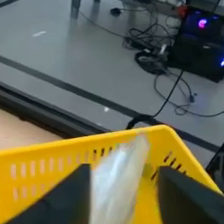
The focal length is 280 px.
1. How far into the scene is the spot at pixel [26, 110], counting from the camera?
28.3 cm
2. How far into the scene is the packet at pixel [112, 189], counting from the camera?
12.3 cm
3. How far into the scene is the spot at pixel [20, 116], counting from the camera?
29.0 cm
